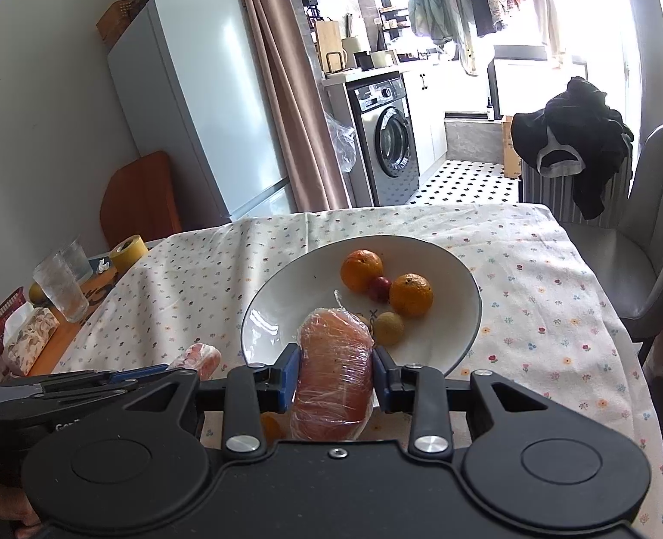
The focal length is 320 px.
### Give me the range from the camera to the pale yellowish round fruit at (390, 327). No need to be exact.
Judging by eye, the pale yellowish round fruit at (390, 327) is 25 centimeters from the camera.

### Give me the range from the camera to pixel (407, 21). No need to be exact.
Judging by eye, pixel (407, 21) is 201 centimeters from the camera.

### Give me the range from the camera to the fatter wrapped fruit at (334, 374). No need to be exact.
Judging by eye, the fatter wrapped fruit at (334, 374) is 12 centimeters from the camera.

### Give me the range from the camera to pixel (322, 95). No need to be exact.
Judging by eye, pixel (322, 95) is 129 centimeters from the camera.

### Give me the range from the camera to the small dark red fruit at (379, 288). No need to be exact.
Judging by eye, the small dark red fruit at (379, 288) is 30 centimeters from the camera.

